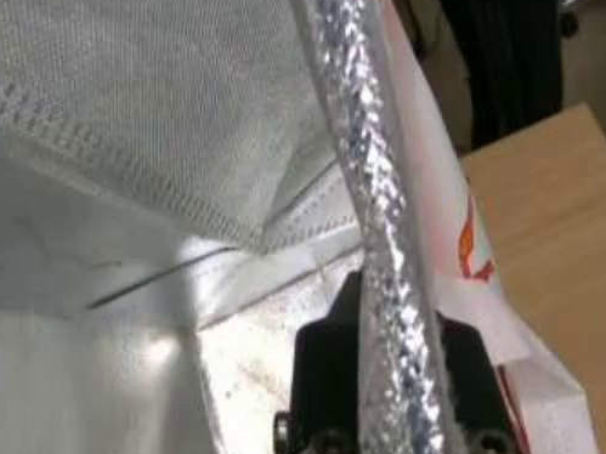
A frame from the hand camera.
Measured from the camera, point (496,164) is 29 inches away.
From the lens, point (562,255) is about 24 inches away.
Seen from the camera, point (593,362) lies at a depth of 21 inches.
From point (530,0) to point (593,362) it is 24 inches.
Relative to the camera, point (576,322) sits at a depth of 22 inches.
